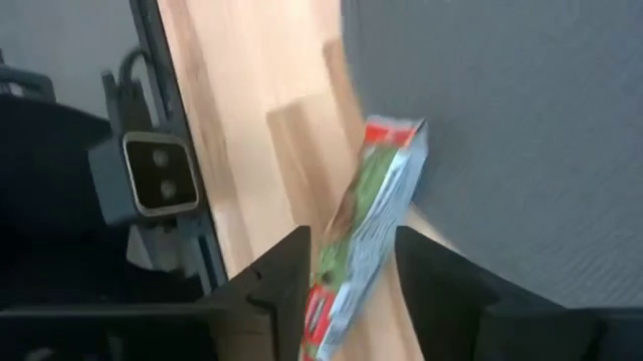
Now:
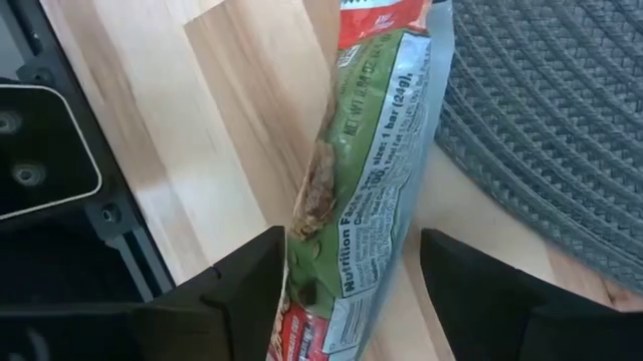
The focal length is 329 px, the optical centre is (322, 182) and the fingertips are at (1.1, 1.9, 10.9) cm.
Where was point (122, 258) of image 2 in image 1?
[194, 253]
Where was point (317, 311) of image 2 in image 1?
[330, 288]
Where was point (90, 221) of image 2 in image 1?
[178, 226]
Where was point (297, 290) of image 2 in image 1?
[320, 276]
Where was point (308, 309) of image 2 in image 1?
[324, 286]
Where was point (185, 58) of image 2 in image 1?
[264, 132]
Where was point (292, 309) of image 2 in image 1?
[315, 287]
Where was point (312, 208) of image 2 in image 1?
[337, 229]
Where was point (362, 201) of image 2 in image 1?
[365, 229]
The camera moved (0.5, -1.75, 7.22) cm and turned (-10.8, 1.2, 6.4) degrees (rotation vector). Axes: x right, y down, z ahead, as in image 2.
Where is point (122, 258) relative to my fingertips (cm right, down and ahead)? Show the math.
Match in image 1: (194, 253)
Lens distortion: small
With the camera's turn undone = (194, 253) rotated by (10.8, -1.2, -6.4) degrees = (195, 204)
Parallax in x = 195 − 122 = 73 px
Pixels from centre = 195 − 322 = -127 px
Depth = (focal length × move right − pixels from centre × move ahead) / parallax = (329 × 0.5 − (-127) × 7.22) / 73 = (164.5 − (-916.94)) / 73 = 1081.44 / 73 = 14.8 cm
Right of the camera = (x − centre x) × depth / focal length = (122 − 322) × 14.8 / 329 = -9.0 cm
Down from the camera = (y − centre y) × depth / focal length = (258 − 182) × 14.8 / 329 = 3.4 cm
From the fingertips = (right, down, depth) − fingertips = (-9.0, 3.4, 14.8) − (1.1, 1.9, 10.9) = (-10.1, 1.5, 3.9) cm
Would the fingertips close on that exact spot? no
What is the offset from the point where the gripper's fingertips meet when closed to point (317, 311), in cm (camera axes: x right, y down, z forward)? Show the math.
Match in image 1: (330, 288)
Lens distortion: small
With the camera's turn undone = (330, 288) rotated by (10.8, -1.2, -6.4) degrees = (331, 222)
Parallax in y = 222 − 311 = -89 px
Pixels from centre = 222 − 182 = 40 px
Depth = (focal length × move down − pixels from centre × move ahead) / parallax = (329 × (-1.75) − 40 × 7.22) / (-89) = (-575.75 − 288.8) / (-89) = -864.55 / (-89) = 9.7 cm
Right of the camera = (x − centre x) × depth / focal length = (317 − 322) × 9.7 / 329 = -0.1 cm
Down from the camera = (y − centre y) × depth / focal length = (311 − 182) × 9.7 / 329 = 3.8 cm
From the fingertips = (right, down, depth) − fingertips = (-0.1, 3.8, 9.7) − (1.1, 1.9, 10.9) = (-1.2, 1.9, -1.2) cm
Would the fingertips close on that exact spot? maybe
